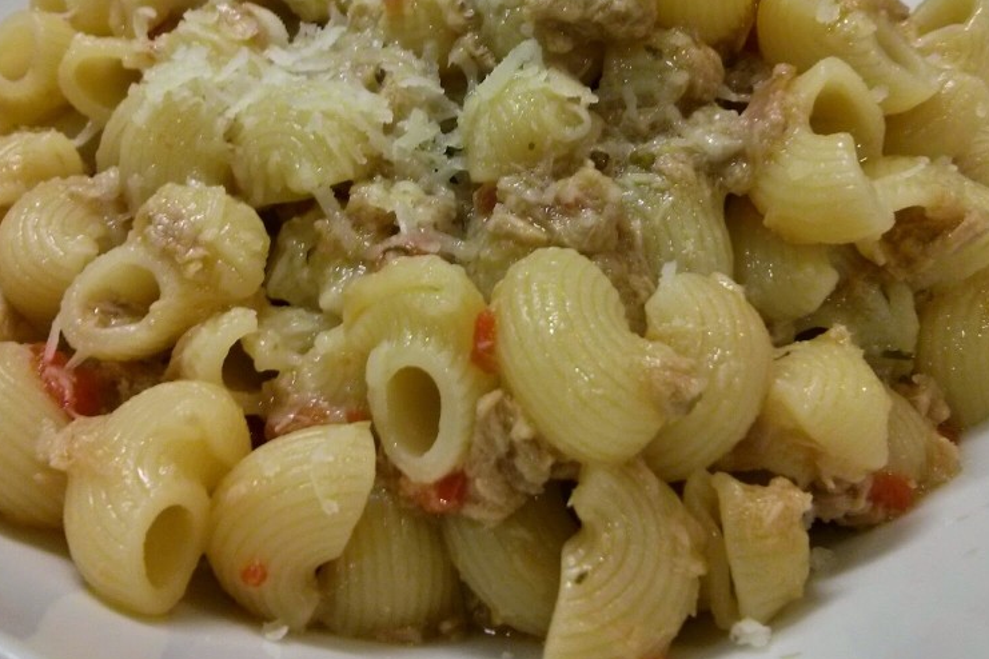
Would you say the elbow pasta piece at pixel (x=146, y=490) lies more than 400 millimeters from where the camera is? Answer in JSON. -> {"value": false}
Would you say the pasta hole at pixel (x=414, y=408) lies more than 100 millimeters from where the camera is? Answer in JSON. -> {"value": true}
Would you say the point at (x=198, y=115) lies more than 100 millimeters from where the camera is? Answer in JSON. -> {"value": true}
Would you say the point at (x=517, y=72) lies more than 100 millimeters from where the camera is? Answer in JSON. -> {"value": true}
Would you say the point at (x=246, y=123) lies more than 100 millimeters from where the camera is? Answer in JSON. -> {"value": true}
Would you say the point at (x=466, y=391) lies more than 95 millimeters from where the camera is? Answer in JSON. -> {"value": true}
